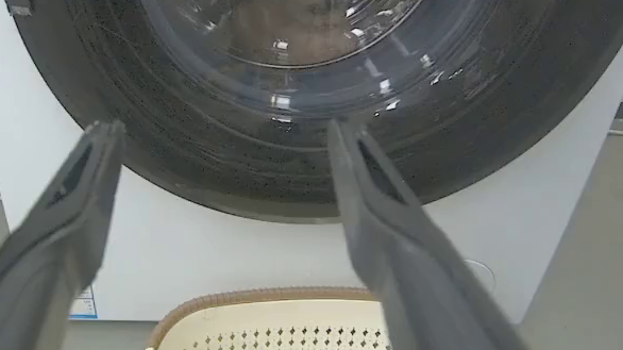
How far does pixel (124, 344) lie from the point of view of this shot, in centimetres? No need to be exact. Pixel (124, 344) sits about 65 centimetres away.
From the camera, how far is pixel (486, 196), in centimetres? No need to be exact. Looks like 58 centimetres.
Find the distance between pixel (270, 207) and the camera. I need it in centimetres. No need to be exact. It's about 50 centimetres away.
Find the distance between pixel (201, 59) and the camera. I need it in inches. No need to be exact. 19 inches or so.
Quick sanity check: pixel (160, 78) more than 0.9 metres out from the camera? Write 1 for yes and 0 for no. 0
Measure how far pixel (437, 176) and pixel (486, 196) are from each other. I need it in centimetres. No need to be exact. It comes to 11 centimetres.
